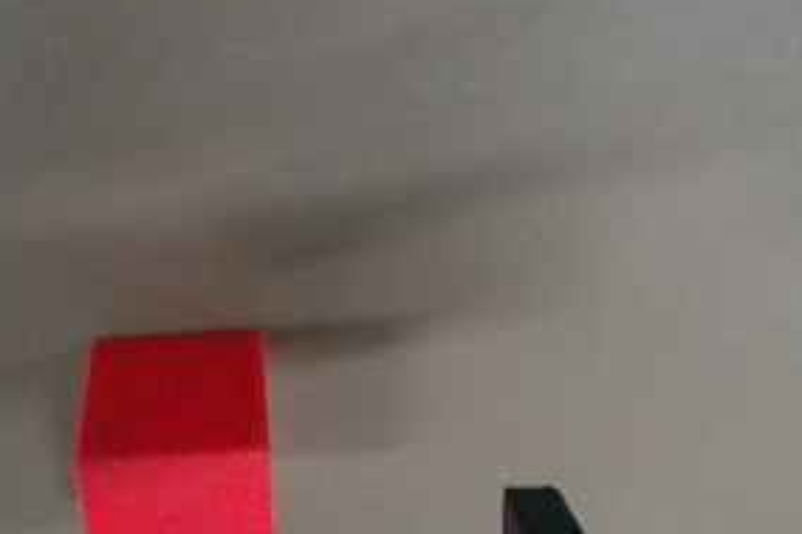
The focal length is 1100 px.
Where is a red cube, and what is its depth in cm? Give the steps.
Location: (176, 459)
Edges: (77, 470), (269, 458)
Size in pixels = √((269 − 77)² + (470 − 458)²) = 192 px
Actual size ≈ 3.4 cm
Depth = focal length × actual size / size in pixels = 1100 × 3.4 / 192 = 19.5 cm
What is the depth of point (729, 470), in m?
0.244
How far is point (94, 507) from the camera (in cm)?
19.7
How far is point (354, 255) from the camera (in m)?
0.215
